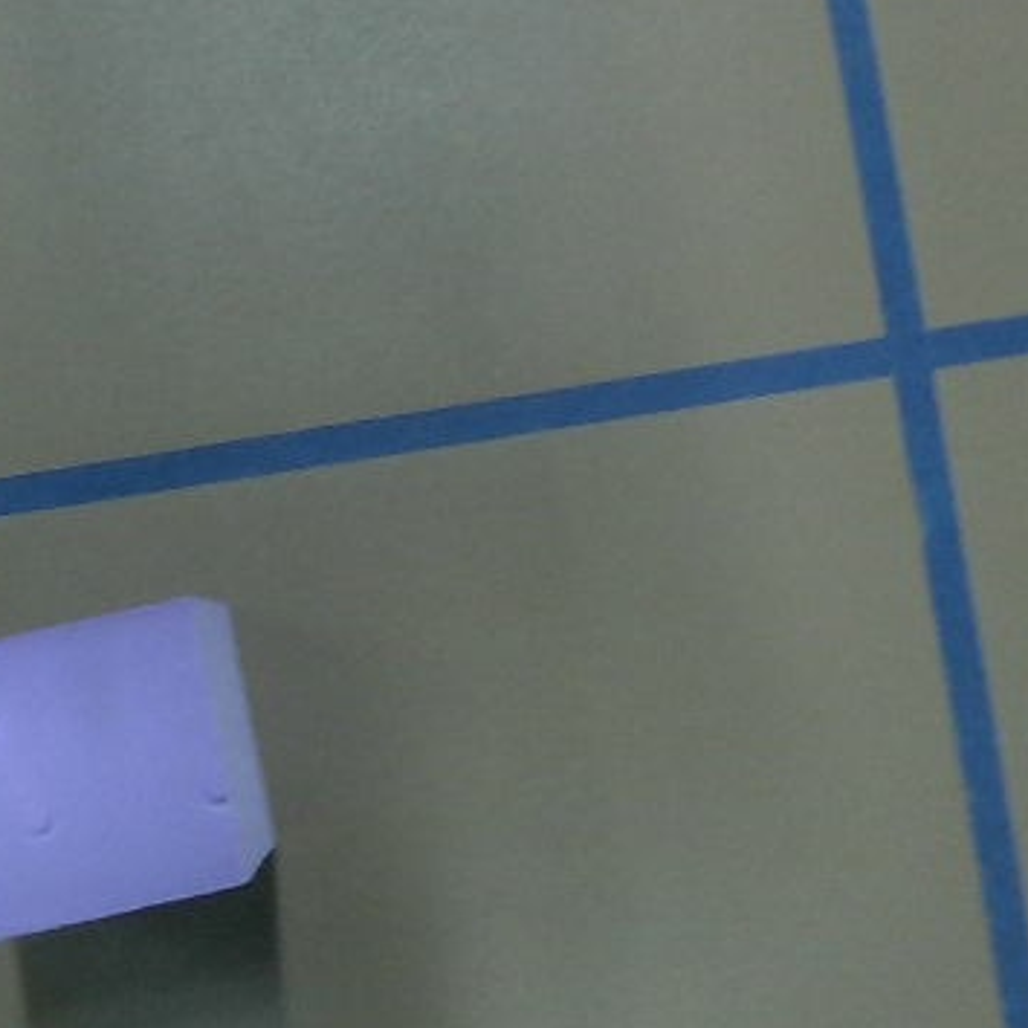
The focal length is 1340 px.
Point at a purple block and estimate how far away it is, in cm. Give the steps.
Pixel: (91, 745)
Opposite edges: (57, 629), (121, 911)
Size in the image = √((121 − 57)² + (911 − 629)²) = 289 px
Actual size ≈ 6.0 cm
Distance from the camera = focal length × actual size ÷ size in the image = 1340 × 6.0 ÷ 289 = 27.8 cm
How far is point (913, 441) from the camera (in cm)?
34.6
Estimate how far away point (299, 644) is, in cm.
34.3
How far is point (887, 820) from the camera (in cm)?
33.5
